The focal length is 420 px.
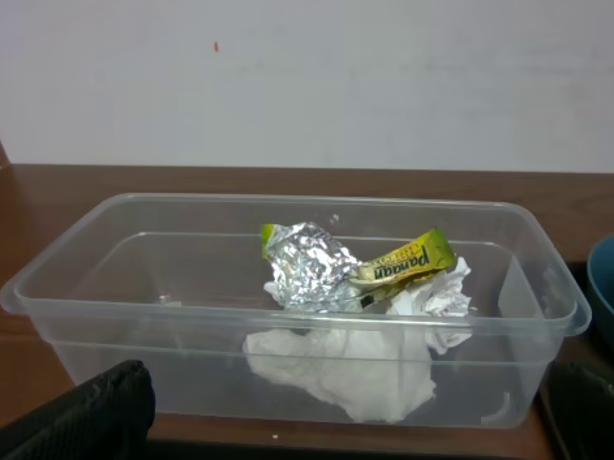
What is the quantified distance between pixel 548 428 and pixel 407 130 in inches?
16.13

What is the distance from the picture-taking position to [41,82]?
1.969 feet

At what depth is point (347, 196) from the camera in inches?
20.89

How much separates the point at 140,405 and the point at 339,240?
0.795 feet

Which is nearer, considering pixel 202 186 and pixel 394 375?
pixel 394 375

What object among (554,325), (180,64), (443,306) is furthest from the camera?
(180,64)

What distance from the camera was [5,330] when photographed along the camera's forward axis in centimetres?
36.0

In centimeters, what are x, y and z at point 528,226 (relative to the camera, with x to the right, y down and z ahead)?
(15.1, -0.3, 27.4)

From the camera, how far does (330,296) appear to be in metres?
0.303

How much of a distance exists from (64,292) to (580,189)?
1.868ft

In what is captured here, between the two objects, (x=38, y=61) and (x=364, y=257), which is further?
(x=38, y=61)

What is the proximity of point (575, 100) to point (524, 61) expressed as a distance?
0.290 ft

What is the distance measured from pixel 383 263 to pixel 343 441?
120mm

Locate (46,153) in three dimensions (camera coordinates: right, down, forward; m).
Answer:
(-0.377, -0.112, 0.654)

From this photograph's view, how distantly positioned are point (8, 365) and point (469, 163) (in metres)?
0.544

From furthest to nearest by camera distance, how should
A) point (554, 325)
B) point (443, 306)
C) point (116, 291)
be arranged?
point (116, 291) → point (443, 306) → point (554, 325)

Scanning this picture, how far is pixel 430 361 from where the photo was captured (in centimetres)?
22.3

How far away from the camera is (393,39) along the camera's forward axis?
50.9 centimetres

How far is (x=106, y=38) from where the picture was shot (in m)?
0.558

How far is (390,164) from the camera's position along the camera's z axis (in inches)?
23.31

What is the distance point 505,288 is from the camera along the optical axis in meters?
0.307

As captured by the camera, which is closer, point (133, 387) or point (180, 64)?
point (133, 387)

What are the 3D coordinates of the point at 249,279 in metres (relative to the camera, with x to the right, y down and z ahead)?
(-0.046, 0.041, 0.357)
